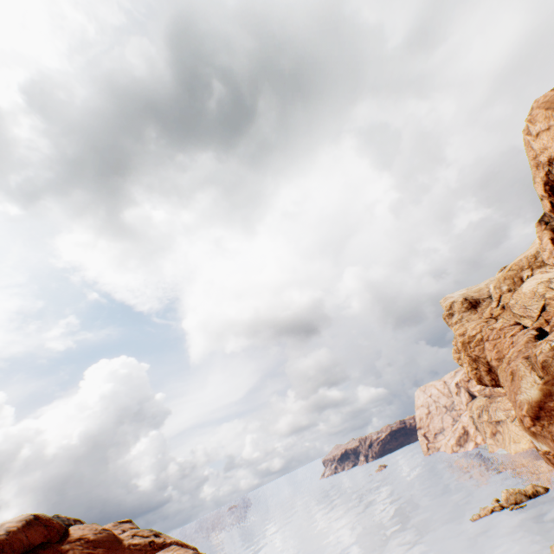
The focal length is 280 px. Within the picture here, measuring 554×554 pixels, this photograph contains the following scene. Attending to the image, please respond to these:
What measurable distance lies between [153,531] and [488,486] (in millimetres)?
85748

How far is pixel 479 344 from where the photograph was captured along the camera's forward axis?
185ft

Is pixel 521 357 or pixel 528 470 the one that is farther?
pixel 528 470

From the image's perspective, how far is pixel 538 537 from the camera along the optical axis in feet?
154

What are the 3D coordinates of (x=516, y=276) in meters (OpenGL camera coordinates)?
(49.52, 0.09, -57.31)

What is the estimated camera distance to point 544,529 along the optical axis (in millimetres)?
48062

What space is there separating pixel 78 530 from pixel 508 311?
7468 centimetres

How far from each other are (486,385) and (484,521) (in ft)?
95.2

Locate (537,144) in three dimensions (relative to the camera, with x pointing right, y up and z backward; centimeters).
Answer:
(1438, 728, -1527)

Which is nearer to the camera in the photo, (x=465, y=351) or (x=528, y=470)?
(x=465, y=351)

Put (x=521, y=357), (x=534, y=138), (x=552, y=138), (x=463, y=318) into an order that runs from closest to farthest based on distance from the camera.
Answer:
(x=552, y=138), (x=534, y=138), (x=521, y=357), (x=463, y=318)

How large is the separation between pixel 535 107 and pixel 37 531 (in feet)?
156

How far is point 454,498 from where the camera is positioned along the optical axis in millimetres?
76438

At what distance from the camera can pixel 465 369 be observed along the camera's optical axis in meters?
62.2

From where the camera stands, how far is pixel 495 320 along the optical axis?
57.8 m

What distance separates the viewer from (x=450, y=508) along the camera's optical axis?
71.6 metres

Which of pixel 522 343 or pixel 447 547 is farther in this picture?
pixel 447 547

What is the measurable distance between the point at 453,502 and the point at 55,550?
91.6 meters

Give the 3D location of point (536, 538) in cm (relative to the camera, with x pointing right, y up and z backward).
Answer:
(4373, -4416, -4672)

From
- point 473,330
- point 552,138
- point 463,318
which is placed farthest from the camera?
point 463,318

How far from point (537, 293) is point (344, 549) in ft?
273

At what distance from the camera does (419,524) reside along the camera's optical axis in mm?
71250

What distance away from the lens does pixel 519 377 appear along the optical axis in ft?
69.5
